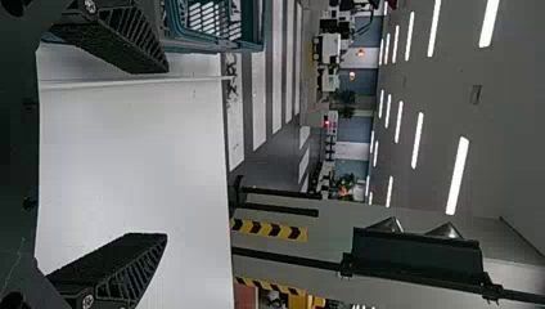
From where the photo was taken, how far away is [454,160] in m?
4.08

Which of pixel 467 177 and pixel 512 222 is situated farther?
pixel 467 177

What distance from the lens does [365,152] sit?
14.00 m

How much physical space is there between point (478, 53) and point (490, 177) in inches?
65.87

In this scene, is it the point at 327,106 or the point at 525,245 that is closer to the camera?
the point at 525,245

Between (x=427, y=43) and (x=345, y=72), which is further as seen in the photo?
(x=345, y=72)

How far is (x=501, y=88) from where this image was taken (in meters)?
3.00

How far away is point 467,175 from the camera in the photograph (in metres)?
3.63

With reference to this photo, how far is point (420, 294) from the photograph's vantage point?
242.4cm

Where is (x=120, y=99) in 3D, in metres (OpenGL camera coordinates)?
(-0.220, 0.077, -0.401)

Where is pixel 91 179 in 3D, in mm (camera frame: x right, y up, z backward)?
(-238, -35, -365)

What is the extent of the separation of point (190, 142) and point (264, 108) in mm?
3207

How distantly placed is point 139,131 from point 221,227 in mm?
424

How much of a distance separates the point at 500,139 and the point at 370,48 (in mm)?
11431

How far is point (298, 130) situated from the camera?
22.001ft

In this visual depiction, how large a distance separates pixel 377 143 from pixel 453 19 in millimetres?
7657

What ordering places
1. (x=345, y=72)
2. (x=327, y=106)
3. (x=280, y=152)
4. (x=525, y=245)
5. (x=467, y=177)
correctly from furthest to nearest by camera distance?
(x=345, y=72), (x=327, y=106), (x=280, y=152), (x=467, y=177), (x=525, y=245)

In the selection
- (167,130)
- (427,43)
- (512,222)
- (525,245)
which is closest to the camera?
(167,130)

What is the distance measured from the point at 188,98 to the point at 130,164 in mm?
199

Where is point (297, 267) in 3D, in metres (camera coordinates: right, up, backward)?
(0.240, -1.098, -2.680)

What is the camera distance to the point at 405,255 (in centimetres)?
167.7

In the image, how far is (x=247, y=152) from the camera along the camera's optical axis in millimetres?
3243

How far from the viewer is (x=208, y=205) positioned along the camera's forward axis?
696 millimetres
